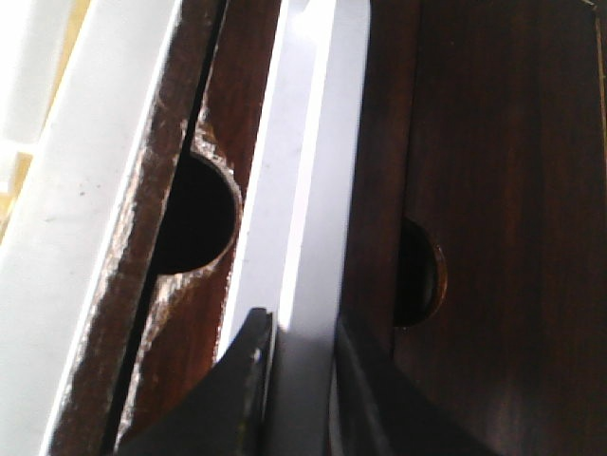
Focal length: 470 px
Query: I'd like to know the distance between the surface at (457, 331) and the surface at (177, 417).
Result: The surface at (457, 331) and the surface at (177, 417) sit about 0.126m from each other.
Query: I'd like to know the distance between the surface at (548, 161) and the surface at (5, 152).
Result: The surface at (548, 161) and the surface at (5, 152) sit about 0.205m from each other.
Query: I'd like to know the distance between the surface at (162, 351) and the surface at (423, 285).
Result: The surface at (162, 351) and the surface at (423, 285) sit about 0.094m from each other.
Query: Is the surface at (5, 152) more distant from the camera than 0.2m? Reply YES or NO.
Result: NO
